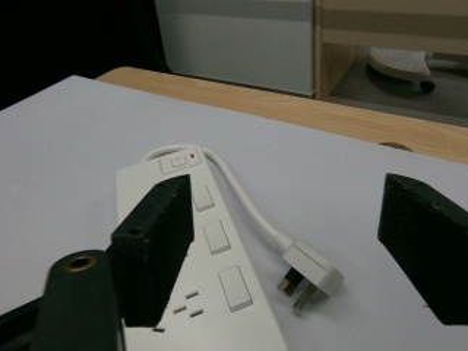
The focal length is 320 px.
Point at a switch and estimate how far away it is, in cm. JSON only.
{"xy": [233, 282], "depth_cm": 20.0}
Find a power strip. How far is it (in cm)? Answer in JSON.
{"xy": [218, 318], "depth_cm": 18.5}
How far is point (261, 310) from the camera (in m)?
0.185
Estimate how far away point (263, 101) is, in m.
0.465
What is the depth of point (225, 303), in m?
0.191
